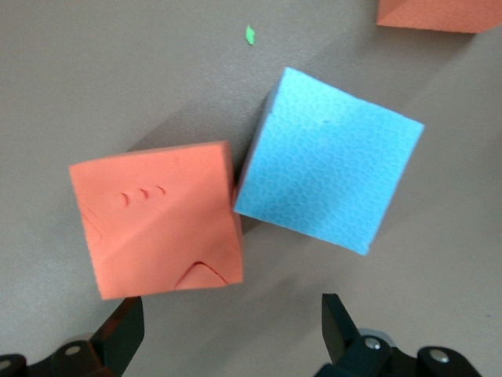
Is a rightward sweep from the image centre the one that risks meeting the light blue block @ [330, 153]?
yes
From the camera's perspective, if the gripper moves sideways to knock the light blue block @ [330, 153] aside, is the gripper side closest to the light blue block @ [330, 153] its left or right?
right
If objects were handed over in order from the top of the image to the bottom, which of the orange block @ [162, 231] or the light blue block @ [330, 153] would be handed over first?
the light blue block
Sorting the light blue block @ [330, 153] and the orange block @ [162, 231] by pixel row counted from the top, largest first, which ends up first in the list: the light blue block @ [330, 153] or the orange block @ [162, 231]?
the orange block
